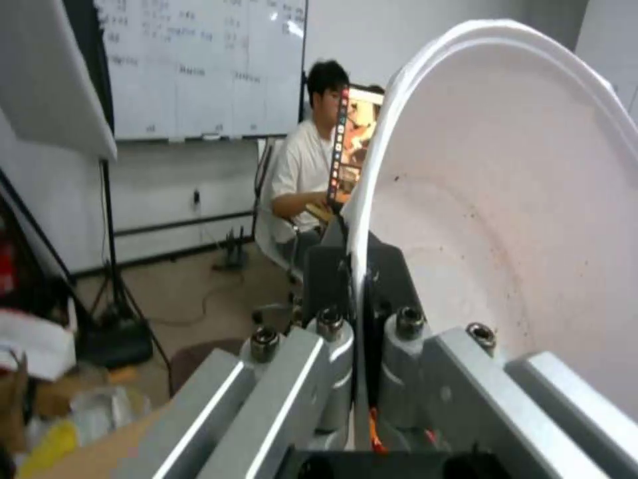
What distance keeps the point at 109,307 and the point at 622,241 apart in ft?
7.433

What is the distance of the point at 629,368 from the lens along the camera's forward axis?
0.599 feet

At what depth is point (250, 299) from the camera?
102.29 inches

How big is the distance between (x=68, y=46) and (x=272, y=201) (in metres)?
0.994

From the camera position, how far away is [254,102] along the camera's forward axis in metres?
2.829

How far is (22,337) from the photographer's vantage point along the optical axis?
138.0 centimetres

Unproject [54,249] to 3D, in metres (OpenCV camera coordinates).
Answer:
(-1.869, 0.049, 2.254)

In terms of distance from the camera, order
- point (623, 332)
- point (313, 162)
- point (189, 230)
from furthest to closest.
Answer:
point (189, 230), point (313, 162), point (623, 332)

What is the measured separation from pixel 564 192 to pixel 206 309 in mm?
2446

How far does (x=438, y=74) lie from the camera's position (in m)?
0.170

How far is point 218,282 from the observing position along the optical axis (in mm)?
2727

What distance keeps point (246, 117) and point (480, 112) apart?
2.808 m

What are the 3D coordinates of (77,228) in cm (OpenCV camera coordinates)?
(-180.3, -6.4, 238.9)

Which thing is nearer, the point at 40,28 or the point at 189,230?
the point at 40,28

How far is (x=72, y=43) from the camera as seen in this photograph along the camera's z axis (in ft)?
3.526

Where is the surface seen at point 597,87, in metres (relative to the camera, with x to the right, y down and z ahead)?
(0.157, -0.064, 0.179)

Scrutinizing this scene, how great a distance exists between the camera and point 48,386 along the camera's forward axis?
136.7 centimetres

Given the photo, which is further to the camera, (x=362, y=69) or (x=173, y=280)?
(x=362, y=69)

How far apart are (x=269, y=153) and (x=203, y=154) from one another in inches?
43.32

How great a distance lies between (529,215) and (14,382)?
1751mm

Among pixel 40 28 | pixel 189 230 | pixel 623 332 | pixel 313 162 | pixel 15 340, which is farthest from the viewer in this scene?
pixel 189 230

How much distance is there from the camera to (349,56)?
3.283m

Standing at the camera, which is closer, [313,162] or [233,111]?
[313,162]
